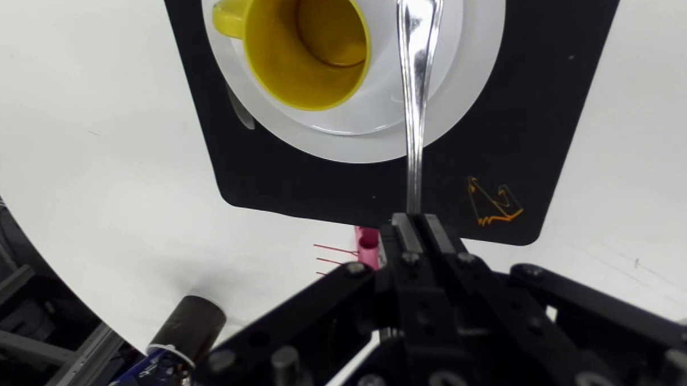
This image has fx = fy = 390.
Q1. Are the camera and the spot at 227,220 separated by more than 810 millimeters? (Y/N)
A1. N

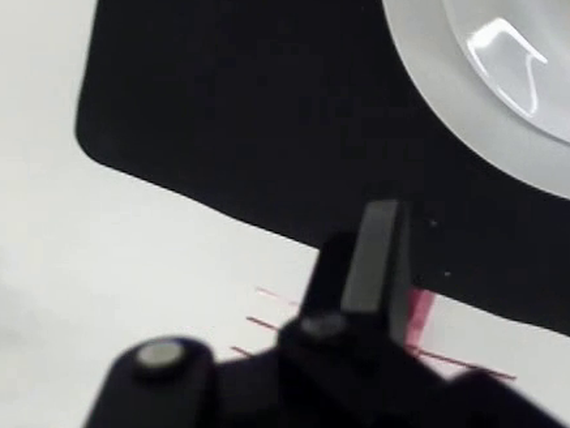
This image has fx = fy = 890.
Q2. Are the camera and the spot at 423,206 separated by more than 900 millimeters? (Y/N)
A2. N

